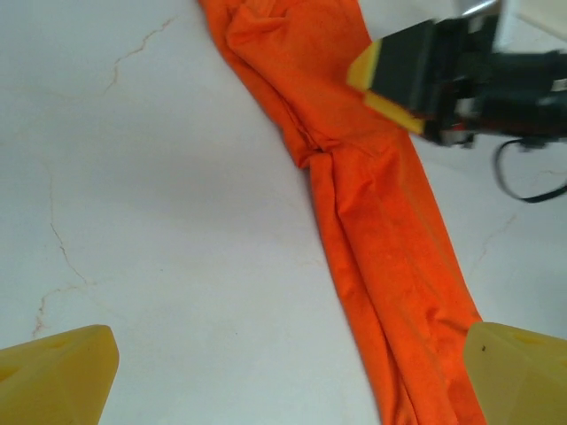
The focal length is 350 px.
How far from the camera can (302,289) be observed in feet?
0.900

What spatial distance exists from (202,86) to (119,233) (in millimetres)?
141

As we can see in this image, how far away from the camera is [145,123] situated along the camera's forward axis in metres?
0.272

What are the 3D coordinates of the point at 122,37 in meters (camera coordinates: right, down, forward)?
(-0.134, -0.145, 0.286)

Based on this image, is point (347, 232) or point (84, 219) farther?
point (347, 232)

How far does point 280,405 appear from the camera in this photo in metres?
0.246

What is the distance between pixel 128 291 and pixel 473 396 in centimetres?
27.8

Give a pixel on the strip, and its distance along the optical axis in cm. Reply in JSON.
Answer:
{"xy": [372, 212], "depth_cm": 29.5}

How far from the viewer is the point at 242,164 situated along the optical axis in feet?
0.945

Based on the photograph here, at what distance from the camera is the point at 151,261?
0.246 m

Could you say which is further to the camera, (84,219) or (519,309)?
(519,309)

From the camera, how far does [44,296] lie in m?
0.220

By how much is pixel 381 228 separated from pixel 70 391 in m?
0.253

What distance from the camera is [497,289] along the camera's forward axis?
0.335 m

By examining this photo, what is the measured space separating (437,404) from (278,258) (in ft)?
0.547

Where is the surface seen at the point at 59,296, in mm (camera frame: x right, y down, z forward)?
(-145, 54, 223)

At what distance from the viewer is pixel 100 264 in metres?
0.235

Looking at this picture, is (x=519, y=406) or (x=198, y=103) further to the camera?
(x=198, y=103)
